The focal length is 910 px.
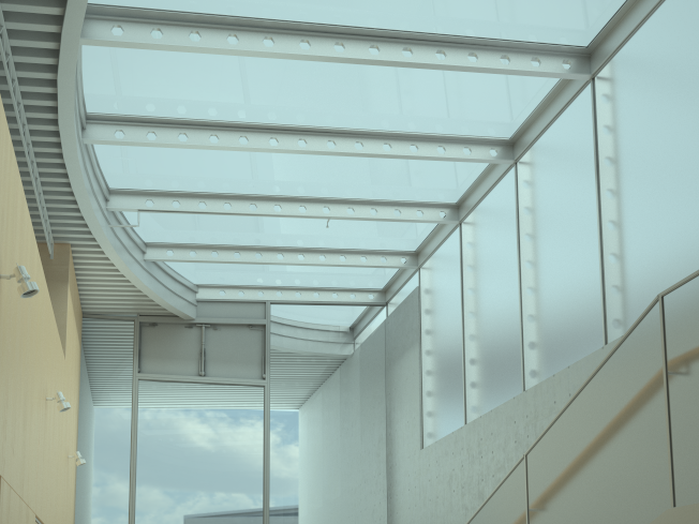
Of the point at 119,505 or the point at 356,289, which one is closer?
the point at 119,505

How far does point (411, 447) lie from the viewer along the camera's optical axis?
1294 centimetres

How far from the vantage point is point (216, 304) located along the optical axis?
567 inches

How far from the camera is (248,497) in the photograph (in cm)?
1339

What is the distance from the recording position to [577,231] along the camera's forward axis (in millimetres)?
8752

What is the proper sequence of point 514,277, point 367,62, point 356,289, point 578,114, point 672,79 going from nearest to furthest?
point 672,79
point 367,62
point 578,114
point 514,277
point 356,289

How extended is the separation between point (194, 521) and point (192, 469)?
78cm

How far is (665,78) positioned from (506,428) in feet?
12.6

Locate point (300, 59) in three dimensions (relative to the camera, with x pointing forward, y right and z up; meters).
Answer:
(8.24, -0.41, 1.63)

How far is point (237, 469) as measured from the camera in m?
13.5

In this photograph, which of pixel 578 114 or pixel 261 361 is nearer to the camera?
pixel 578 114

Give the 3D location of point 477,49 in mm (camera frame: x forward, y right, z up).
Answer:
(8658, 1126, 1795)

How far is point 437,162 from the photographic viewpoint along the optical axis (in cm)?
1082

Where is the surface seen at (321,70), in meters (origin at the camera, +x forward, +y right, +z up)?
(8.89, -0.25, 1.67)

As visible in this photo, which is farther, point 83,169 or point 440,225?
point 440,225

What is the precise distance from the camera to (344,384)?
1441 cm

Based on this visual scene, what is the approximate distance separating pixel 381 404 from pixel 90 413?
4465mm

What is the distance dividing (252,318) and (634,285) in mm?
7878

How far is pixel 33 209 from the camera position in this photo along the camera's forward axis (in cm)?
1018

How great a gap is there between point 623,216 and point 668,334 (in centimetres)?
389

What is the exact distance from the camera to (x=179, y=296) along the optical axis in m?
13.8

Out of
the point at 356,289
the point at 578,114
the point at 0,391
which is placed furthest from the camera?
the point at 356,289

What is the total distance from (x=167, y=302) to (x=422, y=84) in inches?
225
